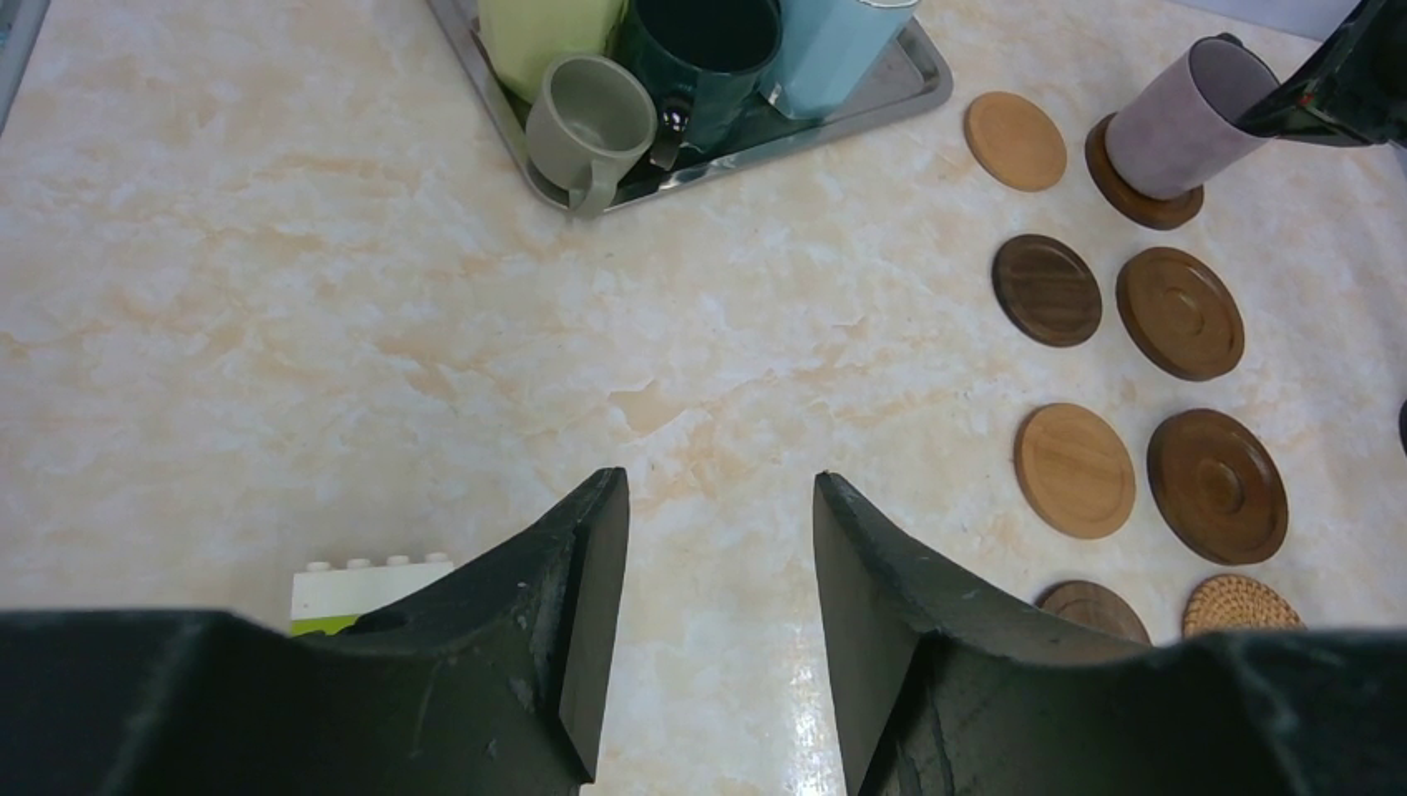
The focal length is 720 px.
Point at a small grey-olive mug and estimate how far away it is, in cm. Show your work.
Pixel: (593, 108)
Opposite edges: (550, 179), (624, 70)
Span in pixels = sqrt((624 - 550)**2 + (179 - 70)**2) = 132 px
True span ~ 7.5 cm
Distance from the camera = focal length * true span / span in pixels = 720 * 7.5 / 132 = 40.9 cm
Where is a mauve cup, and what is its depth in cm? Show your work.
Pixel: (1175, 140)
Opposite edges: (1156, 80), (1230, 163)
Span in pixels = sqrt((1230 - 1156)**2 + (163 - 80)**2) = 111 px
True span ~ 8.2 cm
Distance from the camera = focal length * true span / span in pixels = 720 * 8.2 / 111 = 53.2 cm
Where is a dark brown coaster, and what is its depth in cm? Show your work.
Pixel: (1042, 281)
Opposite edges: (1002, 246), (1091, 335)
Span in pixels = sqrt((1091 - 1002)**2 + (335 - 246)**2) = 126 px
True span ~ 9.0 cm
Distance from the camera = focal length * true span / span in pixels = 720 * 9.0 / 126 = 51.4 cm
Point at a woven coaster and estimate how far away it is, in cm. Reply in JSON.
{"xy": [1233, 604], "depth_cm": 46.2}
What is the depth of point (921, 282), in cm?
48.7
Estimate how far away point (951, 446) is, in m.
0.449
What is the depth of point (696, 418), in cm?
40.7
